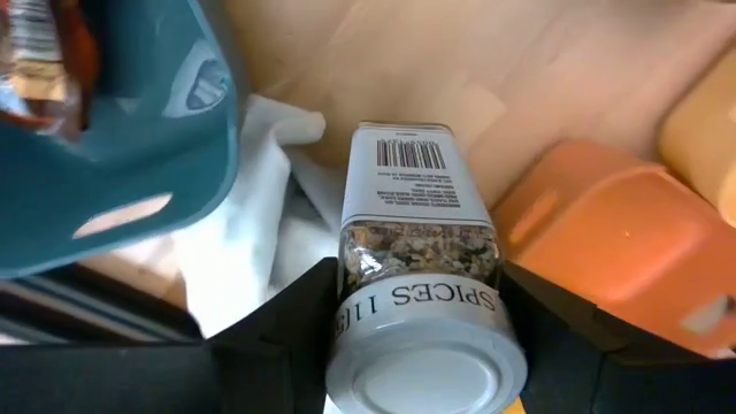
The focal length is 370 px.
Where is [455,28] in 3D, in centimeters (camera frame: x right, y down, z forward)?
(4.0, -8.7, 17.7)

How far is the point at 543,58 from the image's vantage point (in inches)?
7.29

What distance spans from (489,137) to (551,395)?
0.525ft

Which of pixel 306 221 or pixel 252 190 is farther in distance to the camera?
pixel 306 221

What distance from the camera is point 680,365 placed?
0.142ft

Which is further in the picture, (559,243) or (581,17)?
(559,243)

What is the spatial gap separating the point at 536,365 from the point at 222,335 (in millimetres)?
60

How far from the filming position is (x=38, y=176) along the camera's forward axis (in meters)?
0.187

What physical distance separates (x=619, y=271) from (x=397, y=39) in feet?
0.722

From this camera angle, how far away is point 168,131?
19.2 centimetres

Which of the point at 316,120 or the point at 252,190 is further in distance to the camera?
the point at 316,120

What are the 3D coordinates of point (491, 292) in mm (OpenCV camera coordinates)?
(26, 18, 81)

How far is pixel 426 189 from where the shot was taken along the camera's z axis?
0.106 meters

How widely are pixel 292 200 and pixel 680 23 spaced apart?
20.6 centimetres

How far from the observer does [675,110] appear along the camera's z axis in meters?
0.191

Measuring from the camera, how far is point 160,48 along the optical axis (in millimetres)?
178

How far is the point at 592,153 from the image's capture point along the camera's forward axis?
18.1 cm
